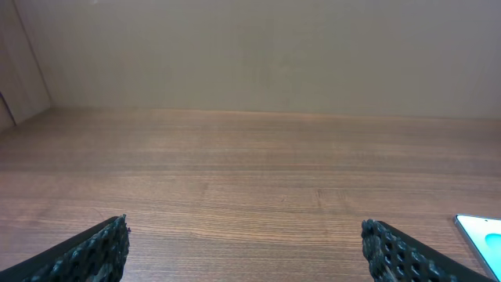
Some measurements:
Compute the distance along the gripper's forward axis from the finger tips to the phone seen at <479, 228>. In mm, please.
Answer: 160 mm.
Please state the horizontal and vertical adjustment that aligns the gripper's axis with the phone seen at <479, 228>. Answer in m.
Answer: Right: 0.28 m, then down: 0.16 m.
